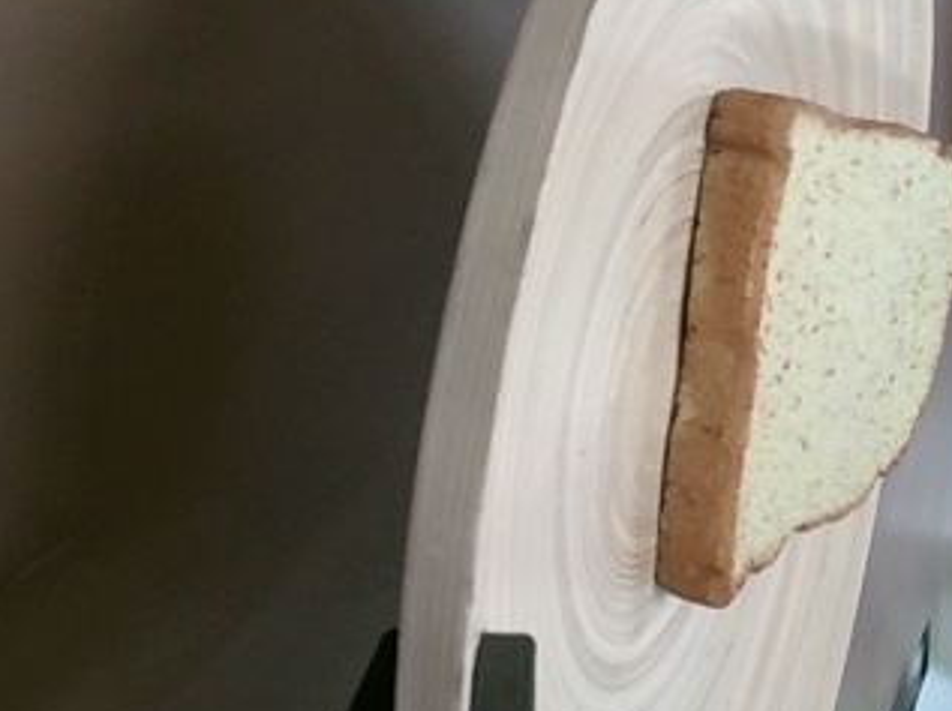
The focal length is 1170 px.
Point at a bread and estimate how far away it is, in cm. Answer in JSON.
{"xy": [815, 328], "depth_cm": 26.7}
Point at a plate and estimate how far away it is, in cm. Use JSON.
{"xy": [593, 460], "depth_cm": 21.6}
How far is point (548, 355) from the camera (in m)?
0.19
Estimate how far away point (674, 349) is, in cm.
24.5
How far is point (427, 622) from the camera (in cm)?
12.4
